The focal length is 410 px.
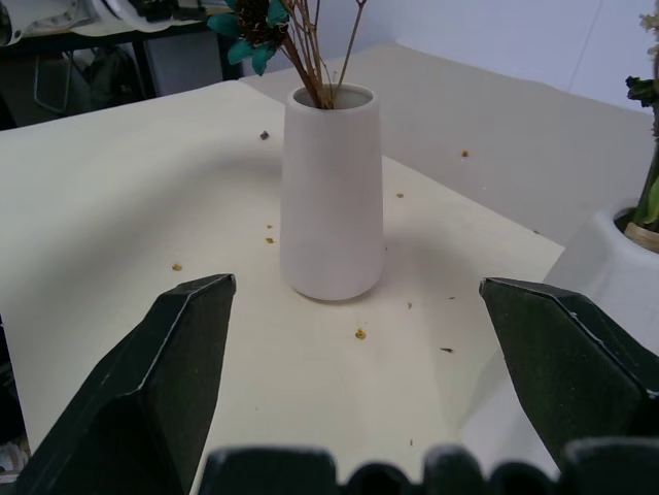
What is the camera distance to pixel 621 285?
0.128m

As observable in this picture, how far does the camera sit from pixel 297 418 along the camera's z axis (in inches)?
8.92

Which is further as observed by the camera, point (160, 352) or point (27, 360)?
point (27, 360)

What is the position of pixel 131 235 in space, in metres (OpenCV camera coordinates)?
(-0.171, -0.009, 0.361)

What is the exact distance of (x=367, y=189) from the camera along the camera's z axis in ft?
0.834

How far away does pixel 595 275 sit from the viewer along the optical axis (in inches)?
5.28

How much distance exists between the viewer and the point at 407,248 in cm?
34.9

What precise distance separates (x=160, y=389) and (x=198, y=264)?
28.0cm

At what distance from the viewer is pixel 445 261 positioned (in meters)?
0.335

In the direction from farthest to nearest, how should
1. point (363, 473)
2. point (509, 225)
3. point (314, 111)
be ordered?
1. point (509, 225)
2. point (314, 111)
3. point (363, 473)

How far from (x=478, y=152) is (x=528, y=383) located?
0.459m

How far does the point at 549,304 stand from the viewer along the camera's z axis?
7.7cm

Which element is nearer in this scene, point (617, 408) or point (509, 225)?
point (617, 408)

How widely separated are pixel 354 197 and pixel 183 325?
7.48 inches

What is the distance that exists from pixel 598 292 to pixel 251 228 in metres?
0.284

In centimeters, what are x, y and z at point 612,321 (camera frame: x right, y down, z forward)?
(5.0, 1.3, 7.1)

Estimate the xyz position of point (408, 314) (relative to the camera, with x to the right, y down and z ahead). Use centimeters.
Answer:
(6.0, 4.9, 29.0)

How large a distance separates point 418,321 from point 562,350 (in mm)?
215

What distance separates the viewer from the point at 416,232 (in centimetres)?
36.6

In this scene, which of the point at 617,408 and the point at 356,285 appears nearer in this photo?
the point at 617,408

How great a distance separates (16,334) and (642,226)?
1.142 ft

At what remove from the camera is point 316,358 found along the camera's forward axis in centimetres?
25.9

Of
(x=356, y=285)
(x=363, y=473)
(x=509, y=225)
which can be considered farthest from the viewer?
(x=509, y=225)
